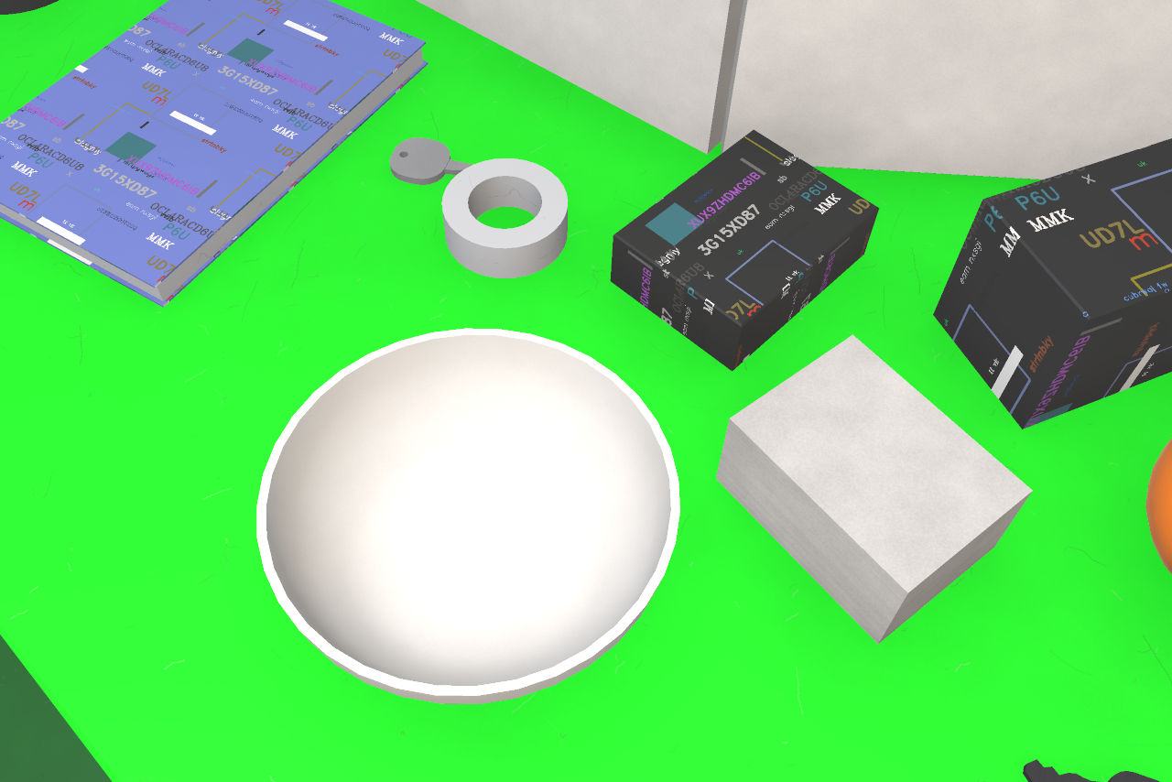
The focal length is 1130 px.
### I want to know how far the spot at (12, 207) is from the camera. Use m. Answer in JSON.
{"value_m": 0.487}

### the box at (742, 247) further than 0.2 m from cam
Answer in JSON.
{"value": true}

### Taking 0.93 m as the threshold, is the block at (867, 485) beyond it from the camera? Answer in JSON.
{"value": false}

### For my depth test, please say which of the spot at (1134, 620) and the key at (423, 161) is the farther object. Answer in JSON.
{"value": "key at (423, 161)"}

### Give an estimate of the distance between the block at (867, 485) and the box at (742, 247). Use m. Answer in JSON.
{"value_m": 0.123}

